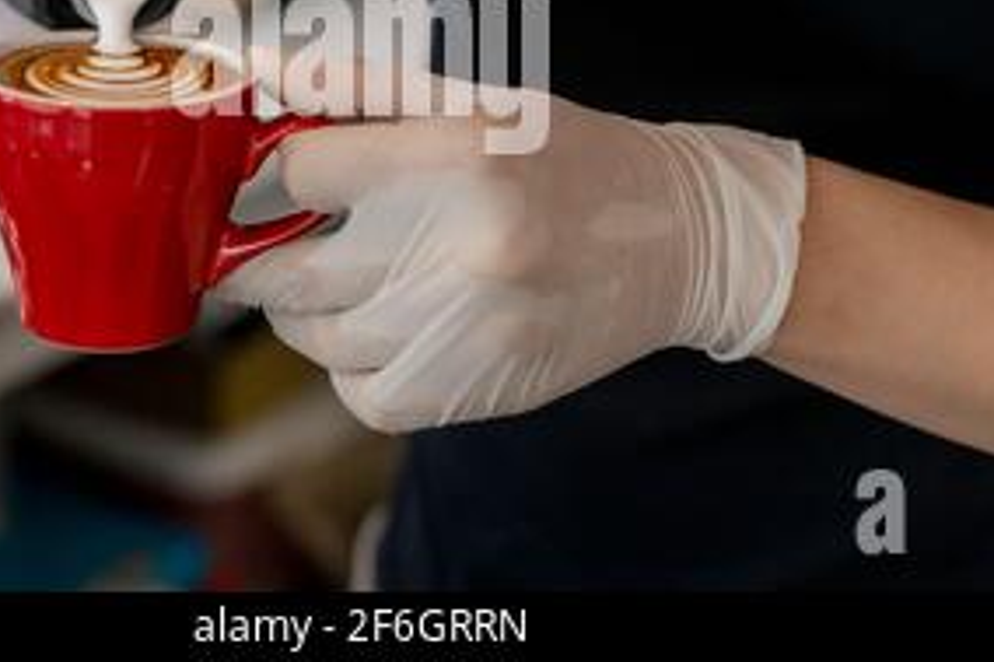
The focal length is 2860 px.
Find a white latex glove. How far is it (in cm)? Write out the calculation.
Position in the image: (523, 260)
Edge pixels: (222, 288), (796, 225)
Size in pixels = sqrt((796 - 222)^2 + (288 - 225)^2) = 577 px
Actual size: about 17.1 cm
Distance = focal length * actual size / size in pixels = 2860 * 17.1 / 577 = 84.8 cm
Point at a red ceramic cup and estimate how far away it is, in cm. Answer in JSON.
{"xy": [124, 204], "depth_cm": 81.2}
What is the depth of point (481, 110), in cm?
83.8
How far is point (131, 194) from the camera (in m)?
0.81
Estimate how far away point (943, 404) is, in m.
0.88
